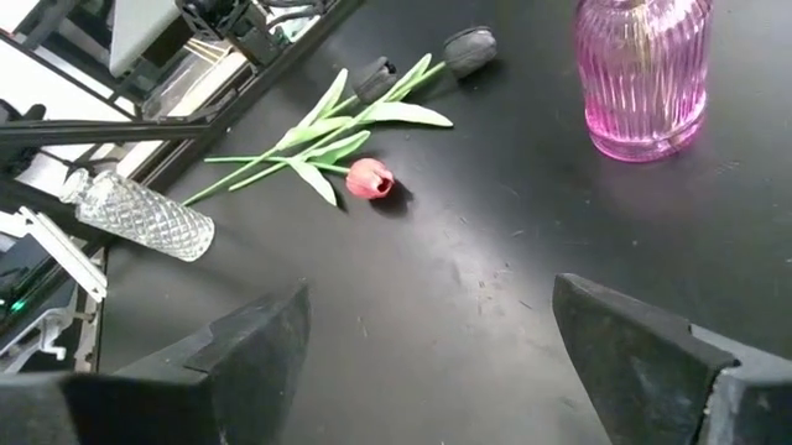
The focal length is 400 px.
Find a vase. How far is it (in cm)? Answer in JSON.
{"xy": [644, 74], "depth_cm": 20.0}
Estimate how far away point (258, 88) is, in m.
0.539
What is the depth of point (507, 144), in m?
0.306
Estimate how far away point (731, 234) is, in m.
0.209
